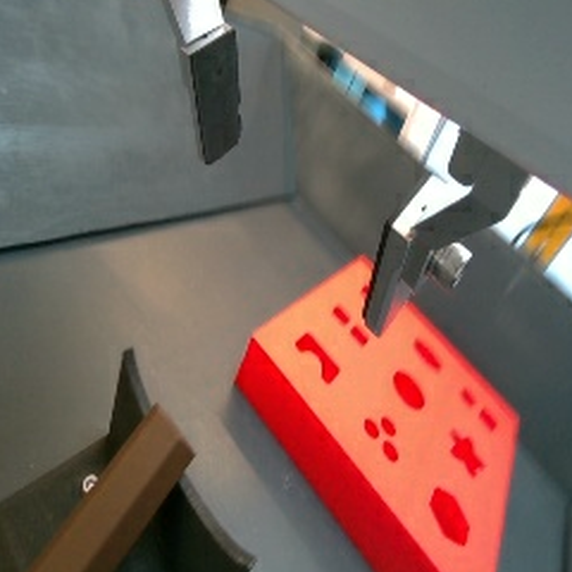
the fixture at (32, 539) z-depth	8 in.
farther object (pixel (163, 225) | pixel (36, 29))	Pixel (163, 225).
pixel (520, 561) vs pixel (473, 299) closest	Pixel (520, 561).
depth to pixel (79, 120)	14 in.
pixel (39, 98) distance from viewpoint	13 in.
